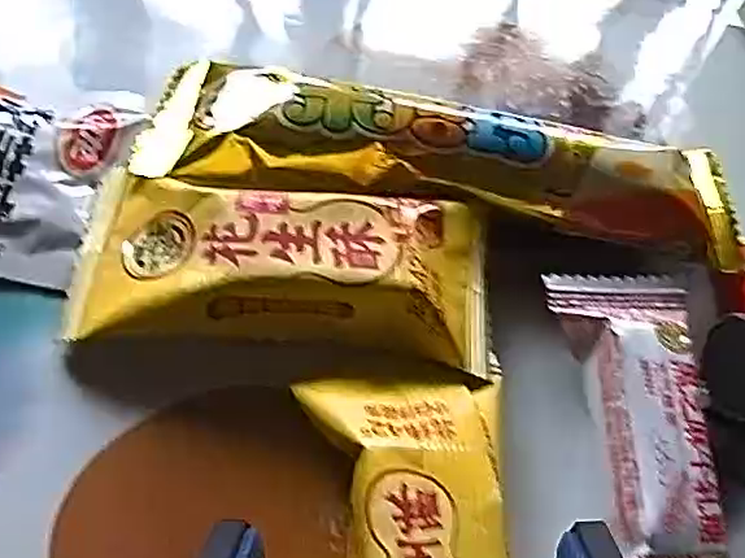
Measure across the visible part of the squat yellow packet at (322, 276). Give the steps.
Physical size ≈ 7.6 cm
Endpoints: (82, 254), (485, 292)
Apparent size = √((485 − 82)² + (292 − 254)²) = 405 px
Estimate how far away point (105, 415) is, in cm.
13.3
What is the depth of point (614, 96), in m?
0.215
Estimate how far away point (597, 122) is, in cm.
20.6
